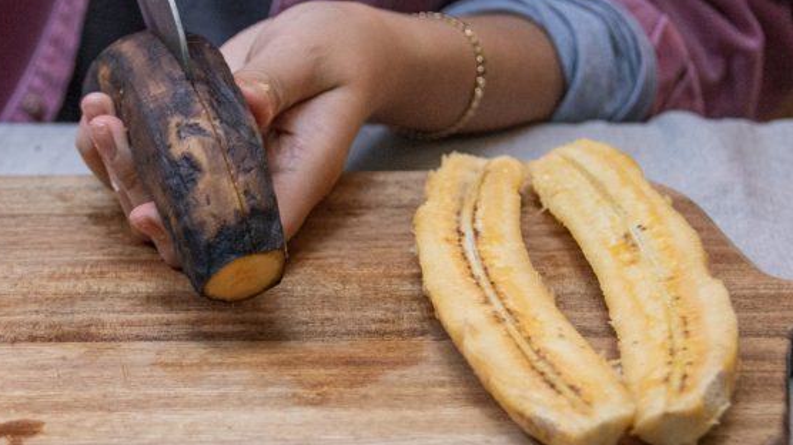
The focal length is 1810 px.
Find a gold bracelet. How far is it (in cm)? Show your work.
Pixel: (474, 93)
Edge pixels: (441, 140), (467, 23)
Apparent span = sqrt((467 - 441)^2 + (140 - 23)^2) = 120 px
Real span ≈ 5.9 cm
Depth = focal length * real span / apparent span = 1810 * 5.9 / 120 = 89.0 cm
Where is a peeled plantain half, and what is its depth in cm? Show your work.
Pixel: (646, 288)
Edge pixels: (579, 140), (710, 425)
Apparent span = sqrt((710 - 579)^2 + (425 - 140)^2) = 314 px
Real span ≈ 12.7 cm
Depth = focal length * real span / apparent span = 1810 * 12.7 / 314 = 73.2 cm
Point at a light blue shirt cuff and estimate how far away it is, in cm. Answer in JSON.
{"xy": [581, 44], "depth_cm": 90.8}
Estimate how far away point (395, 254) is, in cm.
78.3
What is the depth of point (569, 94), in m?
0.915
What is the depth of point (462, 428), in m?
0.685
